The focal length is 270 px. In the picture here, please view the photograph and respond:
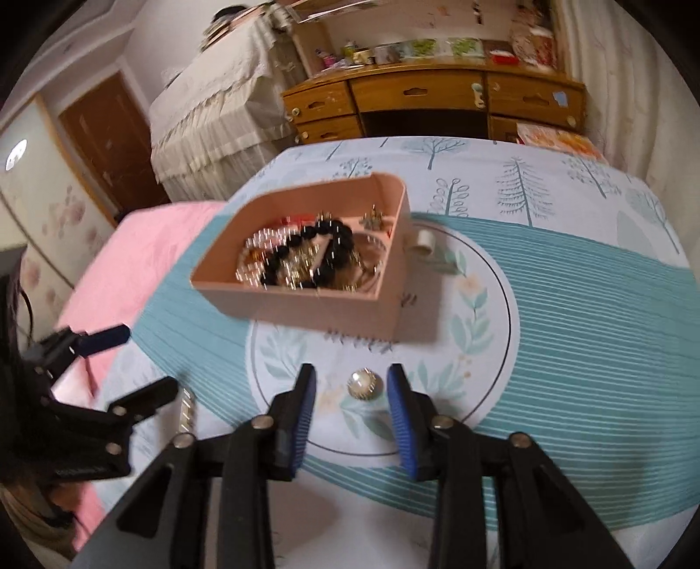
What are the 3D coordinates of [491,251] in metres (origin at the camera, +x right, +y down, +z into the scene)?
(0.112, -0.040, 0.191)

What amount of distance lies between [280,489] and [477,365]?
0.472ft

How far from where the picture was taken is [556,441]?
102 millimetres

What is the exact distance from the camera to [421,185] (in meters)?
0.266

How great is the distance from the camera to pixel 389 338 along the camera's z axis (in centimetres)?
16.9

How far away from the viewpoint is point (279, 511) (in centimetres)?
12.3

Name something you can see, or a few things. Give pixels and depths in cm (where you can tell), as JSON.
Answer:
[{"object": "patterned tablecloth", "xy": [590, 314]}, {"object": "black bead bracelet", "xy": [306, 249]}, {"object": "pink tray", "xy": [306, 301], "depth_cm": 16.1}, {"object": "round pearl brooch", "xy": [365, 384], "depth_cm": 15.8}]

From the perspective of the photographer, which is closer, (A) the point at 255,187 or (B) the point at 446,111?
(A) the point at 255,187

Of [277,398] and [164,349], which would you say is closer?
[277,398]

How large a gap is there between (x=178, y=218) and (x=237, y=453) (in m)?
1.016

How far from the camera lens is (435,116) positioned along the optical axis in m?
0.805

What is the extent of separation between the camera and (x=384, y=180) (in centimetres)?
21.3

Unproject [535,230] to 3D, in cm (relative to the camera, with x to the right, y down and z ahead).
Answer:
(16.2, -6.3, 18.9)

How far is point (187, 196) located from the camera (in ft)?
5.551

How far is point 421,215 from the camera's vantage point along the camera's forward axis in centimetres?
23.7

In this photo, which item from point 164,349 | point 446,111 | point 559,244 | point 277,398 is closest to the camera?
point 277,398

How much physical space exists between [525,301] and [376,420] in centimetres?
12.8

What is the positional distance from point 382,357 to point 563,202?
0.245m
